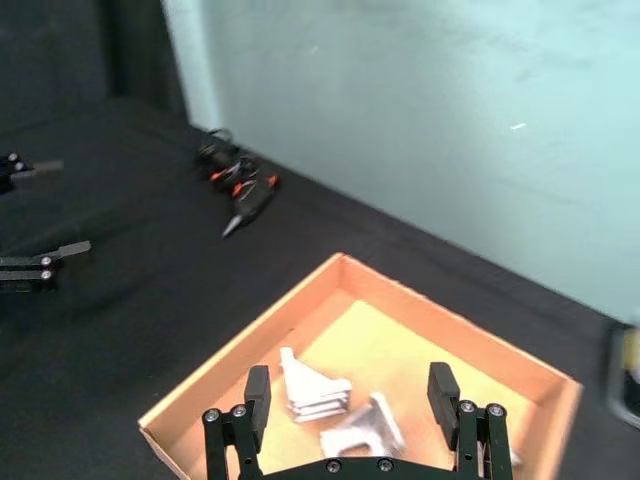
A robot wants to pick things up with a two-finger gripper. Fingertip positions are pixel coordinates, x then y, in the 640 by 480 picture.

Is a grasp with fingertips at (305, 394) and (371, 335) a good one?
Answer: No

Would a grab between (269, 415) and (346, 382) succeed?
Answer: Yes

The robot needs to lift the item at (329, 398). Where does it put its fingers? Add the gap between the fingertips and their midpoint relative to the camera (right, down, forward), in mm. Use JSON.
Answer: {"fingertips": [[267, 437], [338, 375]], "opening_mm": 67, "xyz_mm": [-10, 114, 274]}

